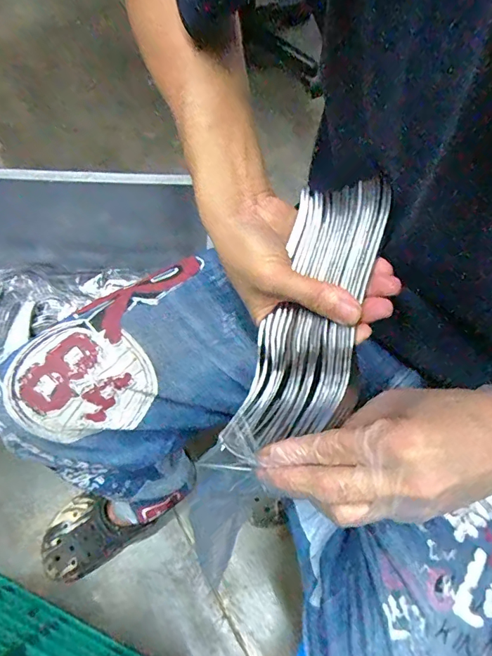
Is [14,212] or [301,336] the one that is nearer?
[301,336]

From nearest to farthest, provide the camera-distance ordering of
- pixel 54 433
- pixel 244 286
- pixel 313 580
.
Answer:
pixel 244 286 → pixel 54 433 → pixel 313 580

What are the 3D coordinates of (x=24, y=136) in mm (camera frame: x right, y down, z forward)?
(-657, -567, 1303)

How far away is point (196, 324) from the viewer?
0.399 meters

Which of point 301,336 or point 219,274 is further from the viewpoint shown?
point 219,274

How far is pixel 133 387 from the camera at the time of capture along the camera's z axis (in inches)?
14.70

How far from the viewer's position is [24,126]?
1286mm

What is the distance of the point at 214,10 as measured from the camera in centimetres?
31.3

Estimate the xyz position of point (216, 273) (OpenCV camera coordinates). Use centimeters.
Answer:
(-2.9, -5.2, 42.2)

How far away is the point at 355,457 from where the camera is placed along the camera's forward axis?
24.9 cm

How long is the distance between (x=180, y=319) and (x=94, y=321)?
0.075m

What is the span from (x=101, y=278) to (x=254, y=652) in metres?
0.726

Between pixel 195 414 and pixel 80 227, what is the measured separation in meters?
0.619

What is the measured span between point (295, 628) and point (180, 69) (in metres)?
0.833

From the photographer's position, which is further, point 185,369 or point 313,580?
point 313,580

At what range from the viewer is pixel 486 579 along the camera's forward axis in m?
0.404

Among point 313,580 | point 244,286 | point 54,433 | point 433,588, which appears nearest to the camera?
point 244,286

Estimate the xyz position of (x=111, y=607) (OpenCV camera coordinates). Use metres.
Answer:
(-0.228, 0.472, 0.744)

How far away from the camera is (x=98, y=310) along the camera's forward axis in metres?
0.397

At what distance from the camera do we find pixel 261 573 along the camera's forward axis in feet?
2.557

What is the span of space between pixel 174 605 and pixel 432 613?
1.679 ft

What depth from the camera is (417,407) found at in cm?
25.6

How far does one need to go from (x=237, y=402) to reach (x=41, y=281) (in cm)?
63.7
